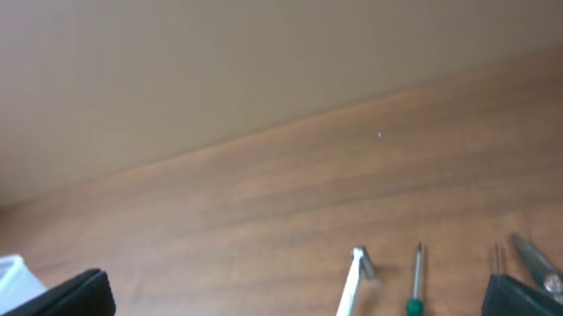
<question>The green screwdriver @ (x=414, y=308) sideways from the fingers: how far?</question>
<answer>9.3 cm to the right</answer>
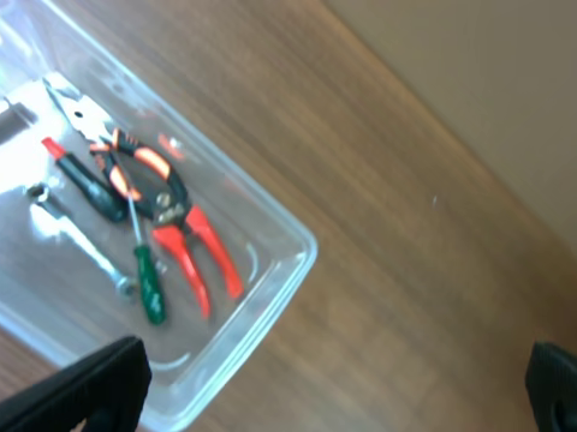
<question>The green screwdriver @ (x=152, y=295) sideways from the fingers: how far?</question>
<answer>16.8 cm to the left</answer>
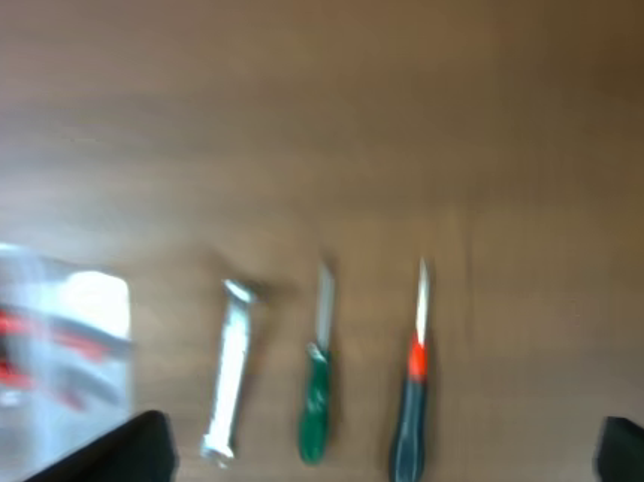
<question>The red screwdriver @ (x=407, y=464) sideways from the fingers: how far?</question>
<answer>1.3 cm to the right</answer>
